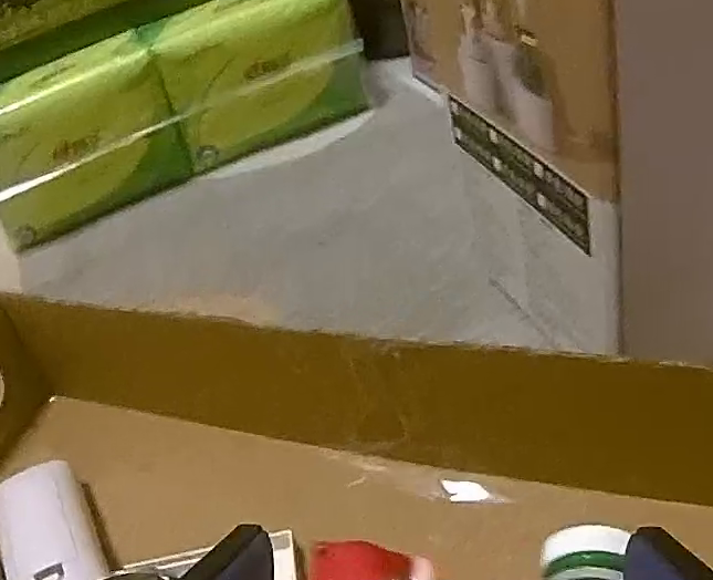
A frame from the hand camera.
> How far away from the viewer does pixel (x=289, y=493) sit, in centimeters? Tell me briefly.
The z-distance from the camera to pixel (x=289, y=493) is 30.5 cm.
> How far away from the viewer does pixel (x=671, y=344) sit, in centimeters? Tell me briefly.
The z-distance from the camera to pixel (x=671, y=344) is 29.3 cm.
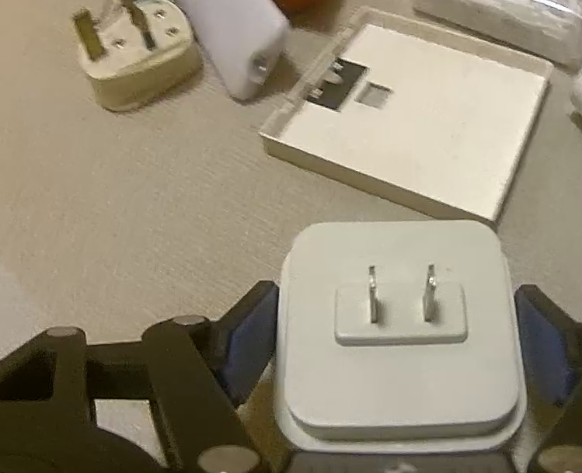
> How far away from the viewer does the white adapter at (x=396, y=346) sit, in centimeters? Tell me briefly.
The z-distance from the camera to the white adapter at (x=396, y=346) is 12.5 cm.
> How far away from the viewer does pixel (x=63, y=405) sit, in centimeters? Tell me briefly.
The z-distance from the camera to pixel (x=63, y=405) is 7.7 cm.
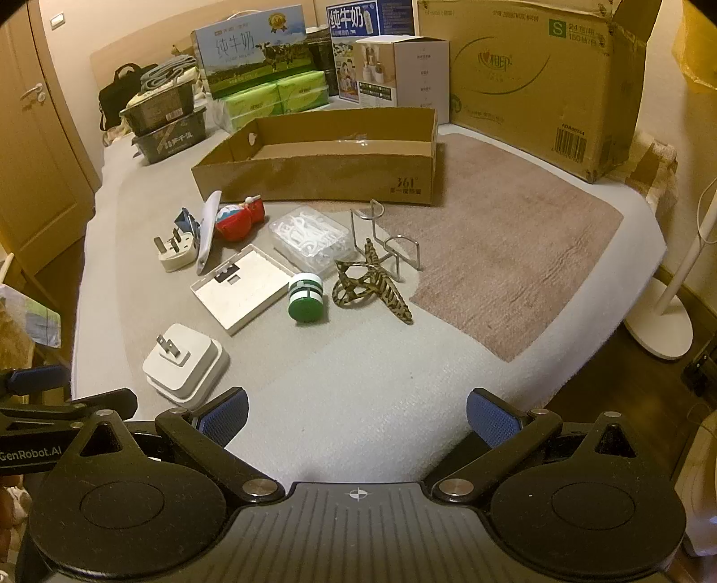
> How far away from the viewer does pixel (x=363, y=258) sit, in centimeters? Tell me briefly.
The z-distance from the camera to pixel (x=363, y=258) is 34.3 cm.
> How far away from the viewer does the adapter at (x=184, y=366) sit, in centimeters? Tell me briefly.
The z-distance from the camera to the adapter at (x=184, y=366) is 23.8 cm.
